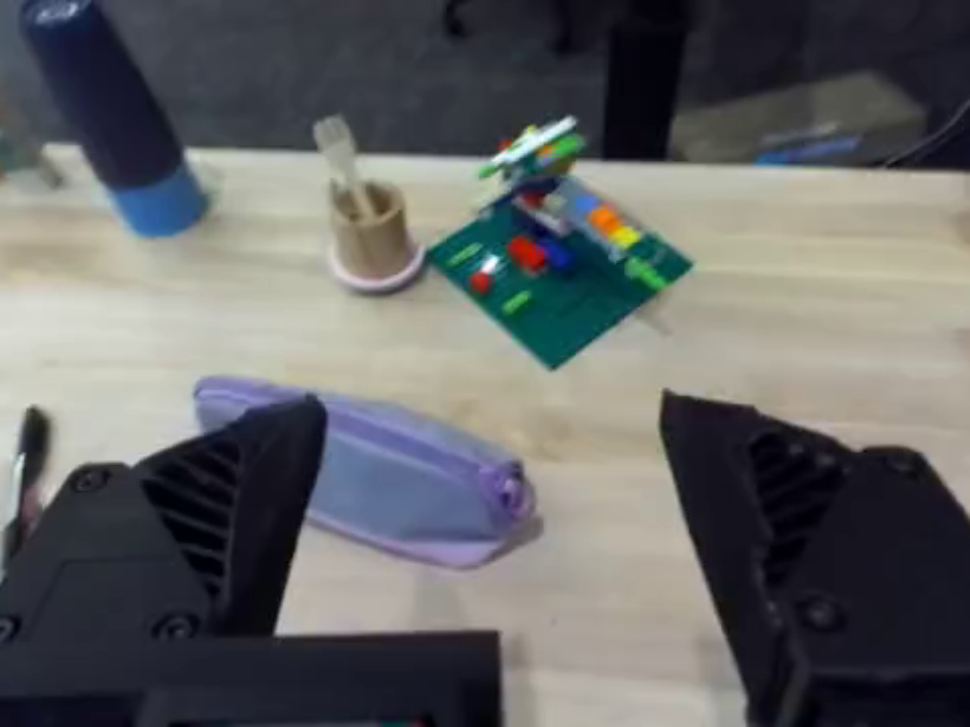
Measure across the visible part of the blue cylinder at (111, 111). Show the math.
True span ≈ 6.6 cm
Edges: (74, 132), (150, 90)
Span in pixels = √((150 - 74)² + (132 - 90)²) = 87 px
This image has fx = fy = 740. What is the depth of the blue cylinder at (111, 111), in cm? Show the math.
Distance = focal length × true span / span in pixels = 740 × 6.6 / 87 = 56.1 cm
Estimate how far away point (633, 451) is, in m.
0.509
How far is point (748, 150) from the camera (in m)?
1.805
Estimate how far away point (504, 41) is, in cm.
235.4
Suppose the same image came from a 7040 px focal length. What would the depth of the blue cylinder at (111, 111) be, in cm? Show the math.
Distance = focal length × true span / span in pixels = 7040 × 6.6 / 87 = 534.1 cm
